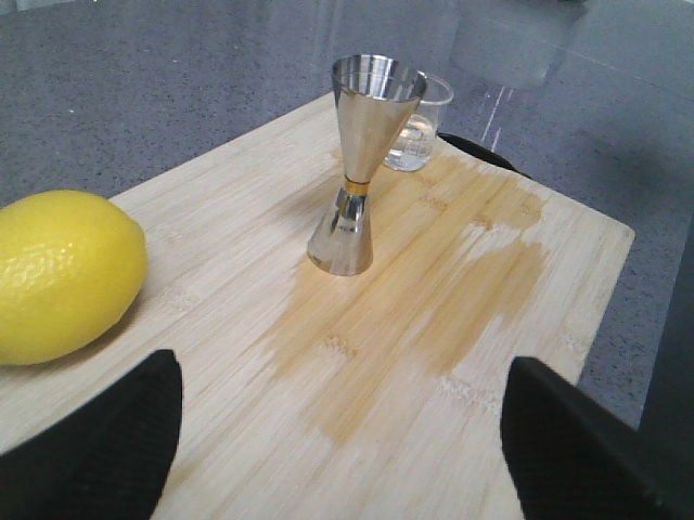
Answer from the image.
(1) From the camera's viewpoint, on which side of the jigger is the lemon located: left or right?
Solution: left
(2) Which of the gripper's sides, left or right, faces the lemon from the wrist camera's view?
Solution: left
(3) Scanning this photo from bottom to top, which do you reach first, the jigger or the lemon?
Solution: the lemon
